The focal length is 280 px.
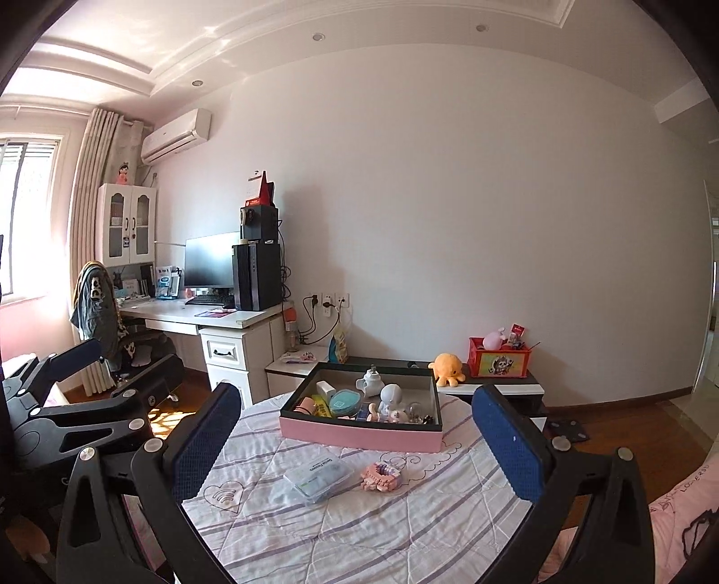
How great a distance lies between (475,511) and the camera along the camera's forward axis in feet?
0.879

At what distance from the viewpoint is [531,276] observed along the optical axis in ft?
4.537

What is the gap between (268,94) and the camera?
1.556m

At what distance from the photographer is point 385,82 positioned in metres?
1.367

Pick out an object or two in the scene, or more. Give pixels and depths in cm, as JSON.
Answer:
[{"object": "pink brick toy", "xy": [381, 476], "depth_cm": 34.0}, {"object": "striped cloth", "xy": [359, 529], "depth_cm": 26.1}, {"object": "teal case", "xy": [344, 400], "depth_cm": 53.2}, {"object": "low cabinet", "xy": [517, 389], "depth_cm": 117.5}, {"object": "pink-walled box", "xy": [359, 433], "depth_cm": 42.8}]

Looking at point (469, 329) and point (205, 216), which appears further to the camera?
point (205, 216)

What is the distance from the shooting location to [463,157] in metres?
1.365

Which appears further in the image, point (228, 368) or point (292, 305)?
point (292, 305)

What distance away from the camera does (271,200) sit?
1.523 metres

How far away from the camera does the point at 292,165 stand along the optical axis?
161.1 centimetres

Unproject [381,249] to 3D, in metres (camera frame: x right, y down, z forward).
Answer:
(0.158, -0.334, 1.572)

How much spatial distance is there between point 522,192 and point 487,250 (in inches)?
17.37

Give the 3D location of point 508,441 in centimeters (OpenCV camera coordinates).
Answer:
(5.3, 4.6, 7.6)

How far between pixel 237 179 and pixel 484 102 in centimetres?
177.1

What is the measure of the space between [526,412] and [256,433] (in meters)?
1.300

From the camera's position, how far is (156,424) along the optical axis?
1386 millimetres

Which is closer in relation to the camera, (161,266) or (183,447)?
(183,447)

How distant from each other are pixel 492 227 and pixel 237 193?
1695 mm
